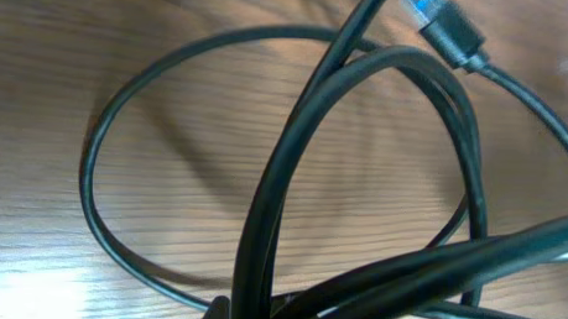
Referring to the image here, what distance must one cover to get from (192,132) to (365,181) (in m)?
0.107

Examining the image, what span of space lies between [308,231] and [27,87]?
0.143 m

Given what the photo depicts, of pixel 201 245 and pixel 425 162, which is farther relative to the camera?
pixel 425 162

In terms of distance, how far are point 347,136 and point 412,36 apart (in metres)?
0.078

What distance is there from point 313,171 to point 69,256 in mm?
121

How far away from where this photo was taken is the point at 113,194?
0.158 m

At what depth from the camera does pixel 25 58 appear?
14.0 centimetres

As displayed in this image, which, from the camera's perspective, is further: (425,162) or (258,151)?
(425,162)

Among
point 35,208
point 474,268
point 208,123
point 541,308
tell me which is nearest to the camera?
point 474,268

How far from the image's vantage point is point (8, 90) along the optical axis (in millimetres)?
138

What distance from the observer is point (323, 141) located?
0.705 ft

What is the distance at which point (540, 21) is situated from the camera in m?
0.324

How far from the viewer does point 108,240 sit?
15.5 cm

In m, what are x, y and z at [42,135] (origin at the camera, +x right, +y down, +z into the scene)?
(-0.089, -0.009, 0.144)

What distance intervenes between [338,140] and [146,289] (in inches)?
4.83

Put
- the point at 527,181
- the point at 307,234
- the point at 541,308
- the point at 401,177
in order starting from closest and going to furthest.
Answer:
the point at 307,234 → the point at 401,177 → the point at 527,181 → the point at 541,308

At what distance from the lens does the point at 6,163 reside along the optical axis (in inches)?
5.43

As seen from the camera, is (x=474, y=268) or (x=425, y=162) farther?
(x=425, y=162)

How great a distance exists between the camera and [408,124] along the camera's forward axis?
250mm

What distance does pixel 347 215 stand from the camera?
226 mm

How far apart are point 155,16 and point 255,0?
49mm

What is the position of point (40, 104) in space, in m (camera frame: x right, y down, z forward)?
(-0.090, -0.020, 0.143)

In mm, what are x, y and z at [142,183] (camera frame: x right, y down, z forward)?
(-59, 10, 165)
